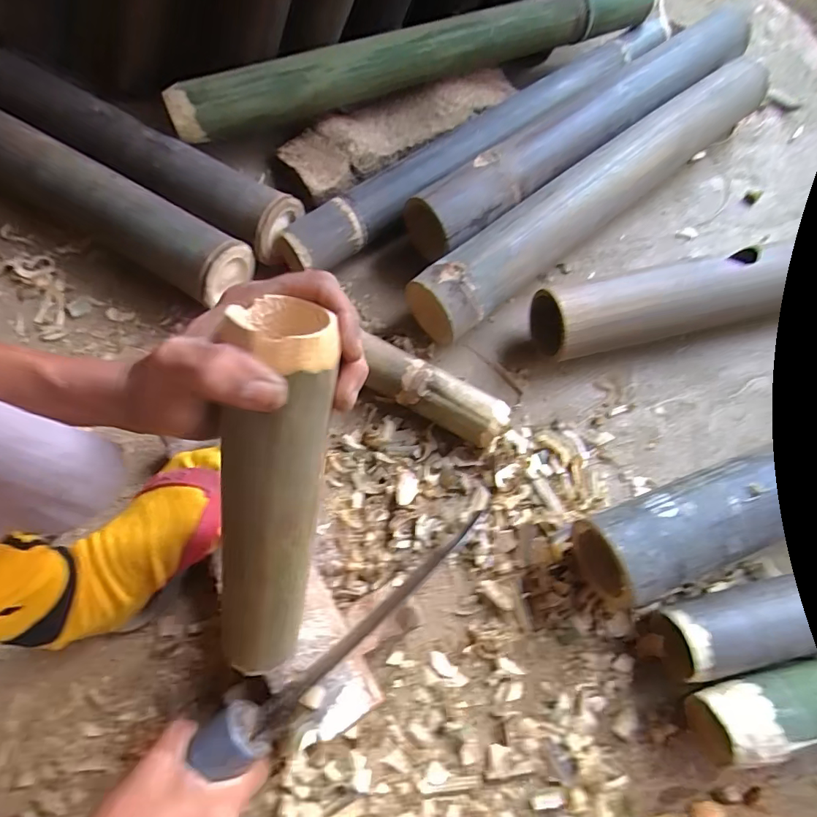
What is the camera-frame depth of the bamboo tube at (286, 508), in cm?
27.1
